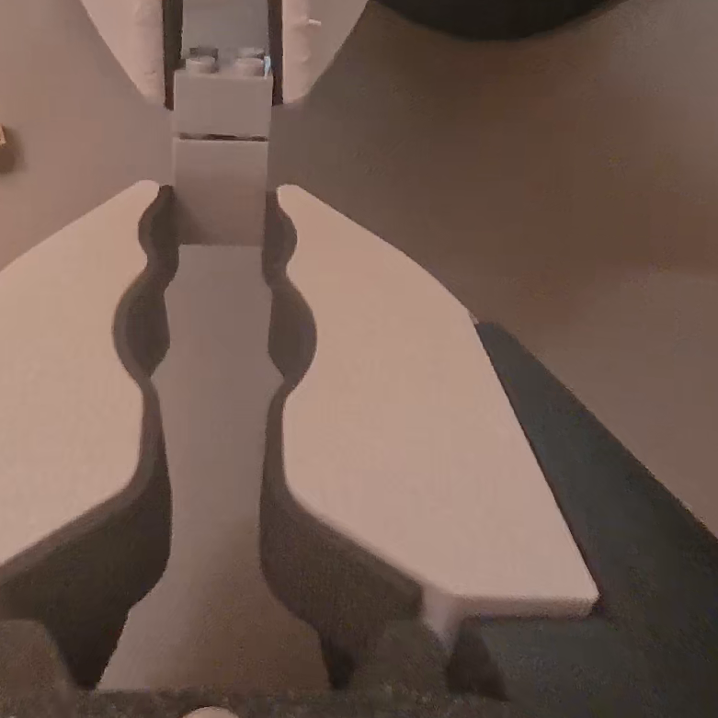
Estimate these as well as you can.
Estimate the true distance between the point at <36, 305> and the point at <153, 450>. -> approximately 29 mm
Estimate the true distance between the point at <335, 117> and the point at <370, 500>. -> approximately 182 mm
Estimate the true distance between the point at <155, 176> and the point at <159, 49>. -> approximately 107 mm
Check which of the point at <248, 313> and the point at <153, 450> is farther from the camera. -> the point at <248, 313>
